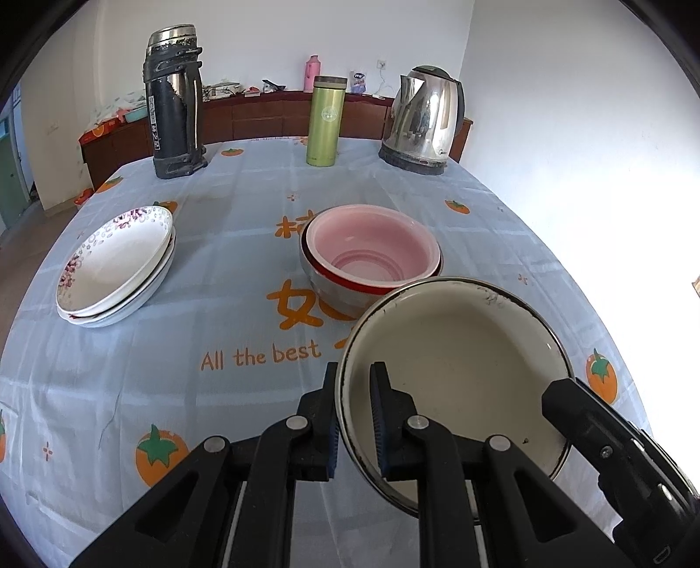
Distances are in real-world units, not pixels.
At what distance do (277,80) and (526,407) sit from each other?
262.3 centimetres

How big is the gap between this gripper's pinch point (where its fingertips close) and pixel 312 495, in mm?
103

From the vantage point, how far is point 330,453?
7.0 centimetres

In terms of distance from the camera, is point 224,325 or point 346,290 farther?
point 224,325

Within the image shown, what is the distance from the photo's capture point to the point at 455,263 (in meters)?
0.328

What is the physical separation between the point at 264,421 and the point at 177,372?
89 mm

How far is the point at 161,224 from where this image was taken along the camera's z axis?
256 mm

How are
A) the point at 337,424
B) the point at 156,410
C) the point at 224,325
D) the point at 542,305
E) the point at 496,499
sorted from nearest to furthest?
the point at 496,499, the point at 337,424, the point at 156,410, the point at 224,325, the point at 542,305

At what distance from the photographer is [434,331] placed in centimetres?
12.2

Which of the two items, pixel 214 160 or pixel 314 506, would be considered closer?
pixel 314 506

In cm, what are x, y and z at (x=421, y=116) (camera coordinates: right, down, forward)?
(14.4, -38.8, 45.3)

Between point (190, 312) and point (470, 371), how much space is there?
9.59 inches

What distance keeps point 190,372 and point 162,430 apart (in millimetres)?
58

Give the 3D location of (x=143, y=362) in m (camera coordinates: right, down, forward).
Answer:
(-0.190, 0.056, 0.185)

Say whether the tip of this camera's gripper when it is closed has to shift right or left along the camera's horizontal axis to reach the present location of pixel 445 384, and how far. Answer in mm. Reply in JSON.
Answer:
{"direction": "right", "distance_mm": 45}

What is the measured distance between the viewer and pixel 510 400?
0.364 ft

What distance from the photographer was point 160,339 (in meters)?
0.204

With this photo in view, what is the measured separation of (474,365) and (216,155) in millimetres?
643

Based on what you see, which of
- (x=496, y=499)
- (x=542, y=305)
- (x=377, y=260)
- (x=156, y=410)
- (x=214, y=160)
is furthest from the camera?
(x=214, y=160)

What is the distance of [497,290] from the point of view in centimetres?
11.7

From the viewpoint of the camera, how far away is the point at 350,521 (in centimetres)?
13.7

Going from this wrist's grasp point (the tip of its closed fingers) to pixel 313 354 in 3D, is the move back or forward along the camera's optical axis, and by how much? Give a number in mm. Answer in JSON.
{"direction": "forward", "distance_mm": 91}

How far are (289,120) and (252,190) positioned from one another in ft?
6.057

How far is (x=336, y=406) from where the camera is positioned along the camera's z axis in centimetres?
8.9

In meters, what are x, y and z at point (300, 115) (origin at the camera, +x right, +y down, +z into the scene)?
(-0.405, -1.449, 1.709)

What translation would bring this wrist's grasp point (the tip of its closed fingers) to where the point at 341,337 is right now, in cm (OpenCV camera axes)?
(-1.0, -0.3, 10.5)
